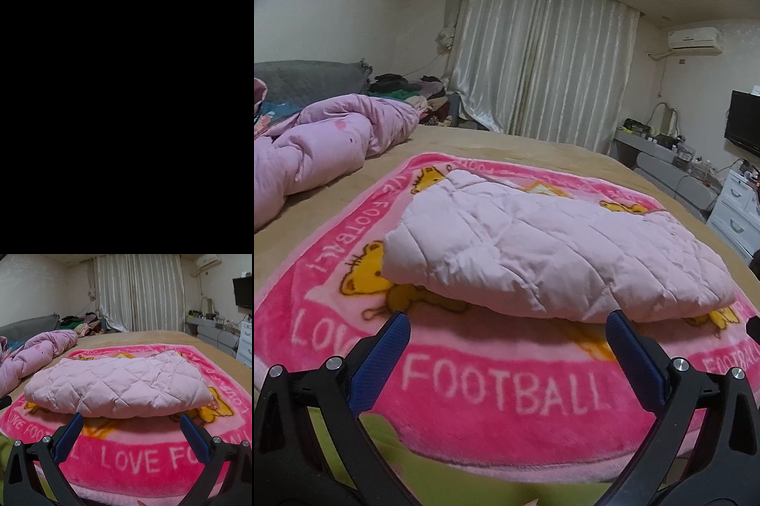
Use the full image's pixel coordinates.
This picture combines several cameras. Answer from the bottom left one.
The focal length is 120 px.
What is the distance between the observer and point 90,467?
0.184 metres

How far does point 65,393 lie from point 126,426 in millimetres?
171

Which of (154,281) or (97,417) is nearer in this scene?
(97,417)

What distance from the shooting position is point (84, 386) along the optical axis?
10.88 inches

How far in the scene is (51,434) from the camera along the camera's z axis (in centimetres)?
25.3

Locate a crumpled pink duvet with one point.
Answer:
(25, 356)

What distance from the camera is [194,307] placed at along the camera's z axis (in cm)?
225.4

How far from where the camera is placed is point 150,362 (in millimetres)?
358

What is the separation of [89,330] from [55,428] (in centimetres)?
215.3

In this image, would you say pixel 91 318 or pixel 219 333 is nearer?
pixel 219 333

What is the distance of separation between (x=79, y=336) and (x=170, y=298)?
2.247m

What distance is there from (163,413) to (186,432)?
0.489 ft

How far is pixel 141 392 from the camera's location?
0.828 ft

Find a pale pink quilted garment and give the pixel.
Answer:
[117, 386]

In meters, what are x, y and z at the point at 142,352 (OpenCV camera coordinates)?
(0.107, -0.175, 0.750)

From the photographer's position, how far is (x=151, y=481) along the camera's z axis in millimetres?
151

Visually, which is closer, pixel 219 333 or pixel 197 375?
pixel 197 375

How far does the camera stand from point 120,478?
0.540ft

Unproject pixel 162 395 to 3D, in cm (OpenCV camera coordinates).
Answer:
(7.6, 3.2, 23.9)
